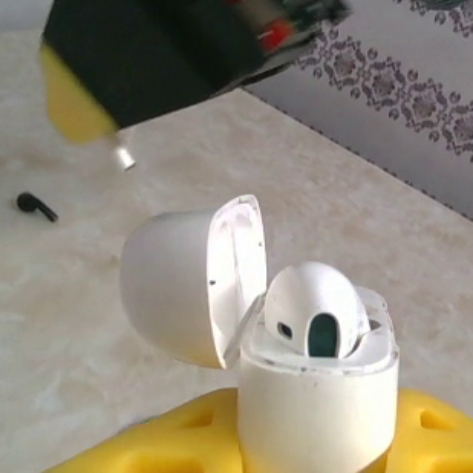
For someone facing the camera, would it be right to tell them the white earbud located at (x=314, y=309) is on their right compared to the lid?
no

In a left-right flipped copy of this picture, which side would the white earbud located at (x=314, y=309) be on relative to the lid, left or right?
left

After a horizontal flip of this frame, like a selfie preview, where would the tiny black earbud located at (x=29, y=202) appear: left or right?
right

